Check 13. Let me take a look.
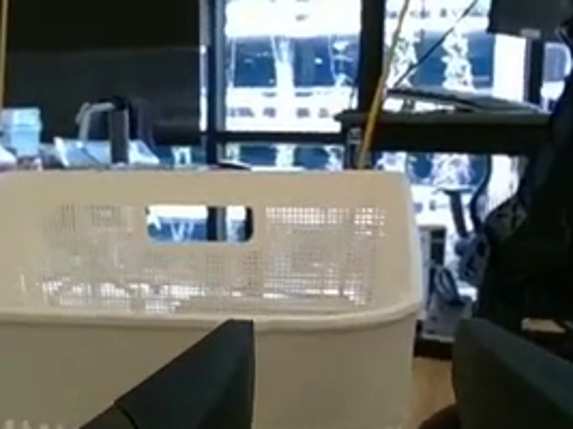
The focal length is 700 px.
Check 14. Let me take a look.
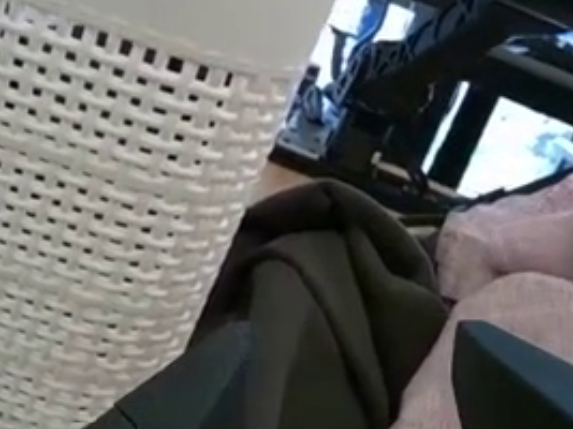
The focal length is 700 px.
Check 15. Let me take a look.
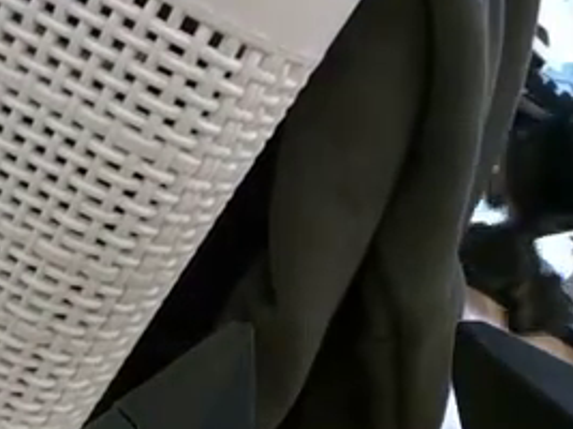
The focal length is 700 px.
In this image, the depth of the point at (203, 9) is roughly 10 cm.
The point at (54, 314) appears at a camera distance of 12 cm.
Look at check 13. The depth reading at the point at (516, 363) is 9 cm.
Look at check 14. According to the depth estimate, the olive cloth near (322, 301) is 29 cm from the camera.
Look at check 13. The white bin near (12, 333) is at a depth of 13 cm.
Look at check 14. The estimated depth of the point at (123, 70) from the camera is 11 cm.
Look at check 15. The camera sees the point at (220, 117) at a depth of 11 cm.
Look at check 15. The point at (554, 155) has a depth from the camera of 39 cm.
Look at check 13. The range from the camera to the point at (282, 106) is 282 cm.
